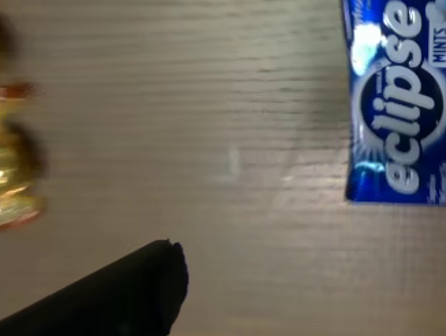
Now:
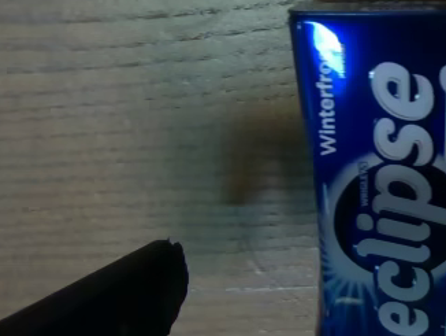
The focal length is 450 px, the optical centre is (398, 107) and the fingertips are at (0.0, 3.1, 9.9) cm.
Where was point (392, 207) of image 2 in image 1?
[395, 94]
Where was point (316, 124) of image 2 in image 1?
[351, 37]
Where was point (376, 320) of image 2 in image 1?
[384, 177]
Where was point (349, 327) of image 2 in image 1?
[366, 183]
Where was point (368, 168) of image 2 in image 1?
[382, 67]
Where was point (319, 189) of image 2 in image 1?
[351, 80]
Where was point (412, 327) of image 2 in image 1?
[407, 183]
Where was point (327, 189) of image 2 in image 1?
[356, 81]
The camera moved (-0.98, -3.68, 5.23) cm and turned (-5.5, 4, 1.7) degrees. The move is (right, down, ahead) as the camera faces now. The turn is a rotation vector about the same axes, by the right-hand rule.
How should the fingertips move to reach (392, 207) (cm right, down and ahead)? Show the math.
In image 1: (395, 94)
Lens distortion: small
With the camera's turn undone = (395, 94) rotated by (5.5, -4, -1.7) degrees = (362, 51)
Shift in y = 51 − 207 = -156 px
Pixels from centre = 51 − 107 = -56 px
Depth = (focal length × move down − pixels from centre × move ahead) / shift = (450 × (-3.68) − (-56) × 5.23) / (-156) = (-1656 − (-292.88)) / (-156) = -1363.12 / (-156) = 8.7 cm
Right of the camera = (x − centre x) × depth / focal length = (392 − 398) × 8.7 / 450 = -0.1 cm
Down from the camera = (y − centre y) × depth / focal length = (207 − 107) × 8.7 / 450 = 1.9 cm
Offset = (right, down, depth) − fingertips = (-0.1, 1.9, 8.7) − (0.0, 3.1, 9.9) = (-0.1, -1.2, -1.2) cm
Between the fingers? maybe
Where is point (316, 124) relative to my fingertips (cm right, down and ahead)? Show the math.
In image 1: (351, 37)
Lens distortion: small
With the camera's turn undone = (351, 37) rotated by (5.5, -4, -1.7) degrees = (315, -7)
Shift in y = -7 − 124 = -131 px
Pixels from centre = -7 − 107 = -114 px
Depth = (focal length × move down − pixels from centre × move ahead) / shift = (450 × (-3.68) − (-114) × 5.23) / (-131) = (-1656 − (-596.22)) / (-131) = -1059.78 / (-131) = 8.1 cm
Right of the camera = (x − centre x) × depth / focal length = (316 − 398) × 8.1 / 450 = -1.5 cm
Down from the camera = (y − centre y) × depth / focal length = (124 − 107) × 8.1 / 450 = 0.3 cm
Offset = (right, down, depth) − fingertips = (-1.5, 0.3, 8.1) − (0.0, 3.1, 9.9) = (-1.5, -2.8, -1.8) cm
Between the fingers? no
